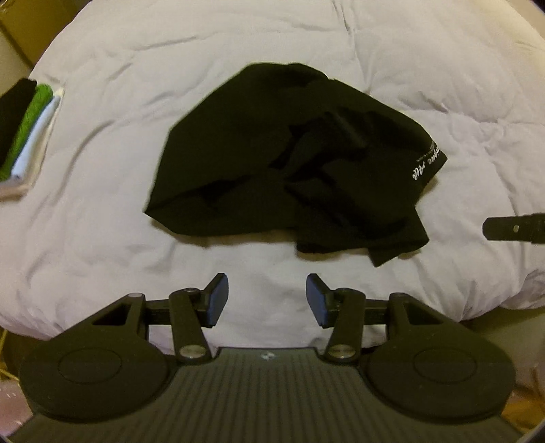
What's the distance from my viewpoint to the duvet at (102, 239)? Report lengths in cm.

35

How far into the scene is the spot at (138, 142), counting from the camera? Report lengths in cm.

42

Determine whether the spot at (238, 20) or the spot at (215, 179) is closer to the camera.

spot at (215, 179)

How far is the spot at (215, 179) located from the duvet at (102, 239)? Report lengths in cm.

22

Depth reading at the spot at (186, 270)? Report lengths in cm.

34

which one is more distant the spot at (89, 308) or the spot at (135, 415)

spot at (89, 308)

